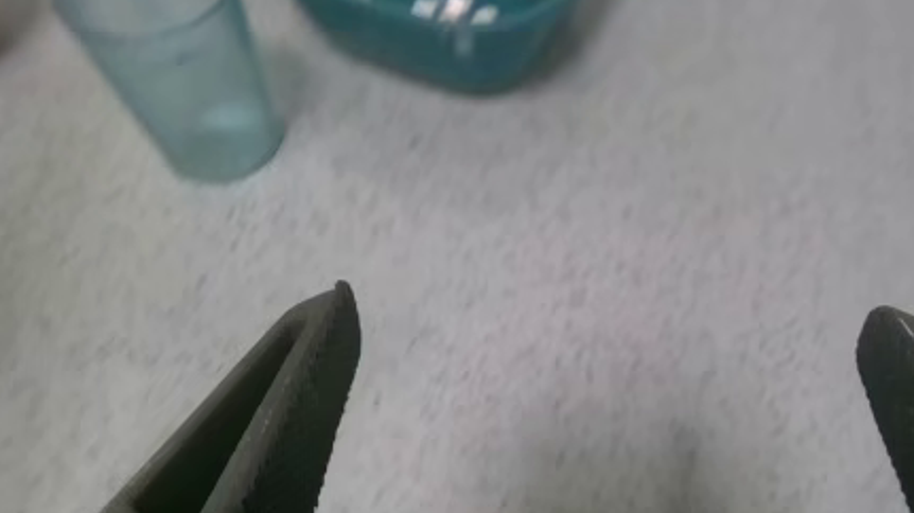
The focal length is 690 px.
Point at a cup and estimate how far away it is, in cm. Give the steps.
Position in the image: (174, 60)
Endpoints: (111, 85), (252, 39)
Size in the image = √((252 - 111)² + (85 - 39)²) = 148 px
Actual size ≈ 7.4 cm
Distance from the camera = focal length · actual size / size in the image = 690 · 7.4 / 148 = 34.5 cm
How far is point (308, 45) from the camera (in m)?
0.475
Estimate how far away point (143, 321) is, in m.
0.371
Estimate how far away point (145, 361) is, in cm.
36.0
